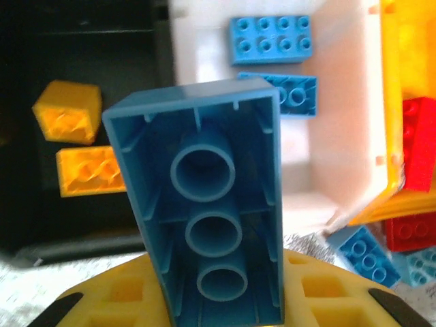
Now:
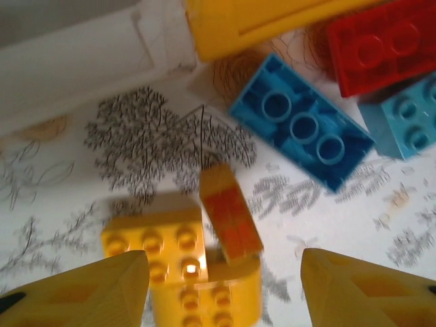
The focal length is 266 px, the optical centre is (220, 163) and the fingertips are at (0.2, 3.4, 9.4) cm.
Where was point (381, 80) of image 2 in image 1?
[409, 246]
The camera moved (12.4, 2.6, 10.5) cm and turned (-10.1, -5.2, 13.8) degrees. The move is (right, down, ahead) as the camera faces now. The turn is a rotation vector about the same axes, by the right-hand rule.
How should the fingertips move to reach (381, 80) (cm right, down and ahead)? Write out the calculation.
Match in image 1: (409, 246)
Lens distortion: small
Without the rotation = (409, 246) rotated by (10.1, 5.2, -13.8) degrees = (452, 149)
Shift in x = 452 - 381 = 71 px
Pixels from centre = 452 - 220 = 232 px
Depth = (focal length * move right - pixels from centre * move ahead) / shift = (266 * 12.4 - 232 * 10.5) / 71 = (3298.4 - 2436) / 71 = 862.4 / 71 = 12.1 cm
Right of the camera = (x - centre x) * depth / focal length = (381 - 220) * 12.1 / 266 = 7.3 cm
Down from the camera = (y - centre y) * depth / focal length = (80 - 163) * 12.1 / 266 = -3.8 cm
From the fingertips = (right, down, depth) - fingertips = (7.3, -3.8, 12.1) - (0.2, 3.4, 9.4) = (7.1, -7.2, 2.7) cm
Would closing now pinch that exact spot? no
